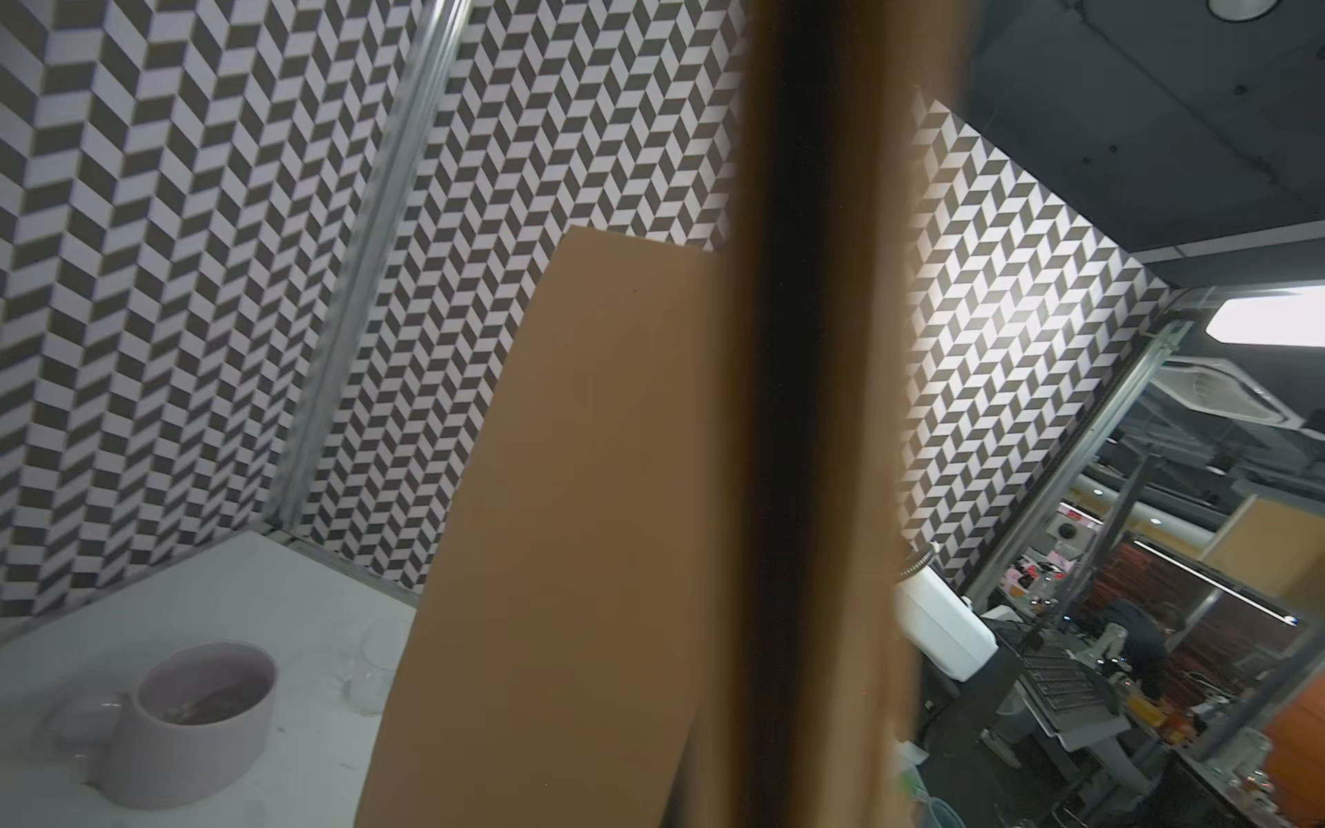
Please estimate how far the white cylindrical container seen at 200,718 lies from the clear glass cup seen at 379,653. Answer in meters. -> Going straight from the white cylindrical container seen at 200,718 to the clear glass cup seen at 379,653 covers 0.139 m.
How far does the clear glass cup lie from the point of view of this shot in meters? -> From the lens, the clear glass cup is about 0.519 m away.
